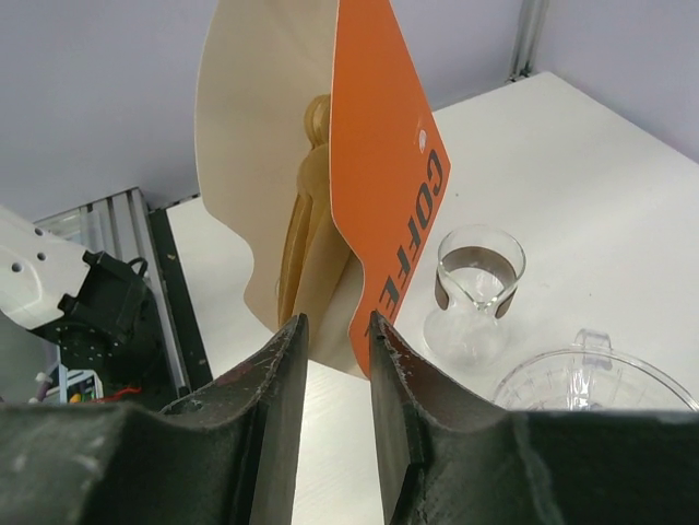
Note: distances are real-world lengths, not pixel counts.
**Question:** The spot at pixel (x=602, y=258) and the spot at pixel (x=493, y=123): distance?
**Answer:** The real-world distance between the spot at pixel (x=602, y=258) and the spot at pixel (x=493, y=123) is approximately 0.296 m.

**Question:** 0.12 m — is the spot at pixel (x=209, y=138) closer than that to the camera? True or false?
**Answer:** False.

**Question:** Could you tell me how far apart the spot at pixel (x=535, y=146) and the spot at pixel (x=118, y=230) really are?
**Answer:** The straight-line distance between the spot at pixel (x=535, y=146) and the spot at pixel (x=118, y=230) is 0.631 m.

**Question:** So is the spot at pixel (x=40, y=168) further from the camera than 1 m, would you say? True or false?
**Answer:** False.

**Question:** Find out if the spot at pixel (x=602, y=258) is farther than 0.36 m from the camera
True or false?
**Answer:** True.

**Question:** Not the pixel distance, the real one: how far is the spot at pixel (x=40, y=168) from the spot at pixel (x=259, y=464)?
**Answer:** The distance of the spot at pixel (x=40, y=168) from the spot at pixel (x=259, y=464) is about 0.690 m.

**Question:** how far away is the spot at pixel (x=493, y=123) from the camera in this shot
**Answer:** The image puts the spot at pixel (x=493, y=123) at a depth of 0.692 m.

**Question:** the depth at the spot at pixel (x=259, y=464)?
**Answer:** The image puts the spot at pixel (x=259, y=464) at a depth of 0.061 m.

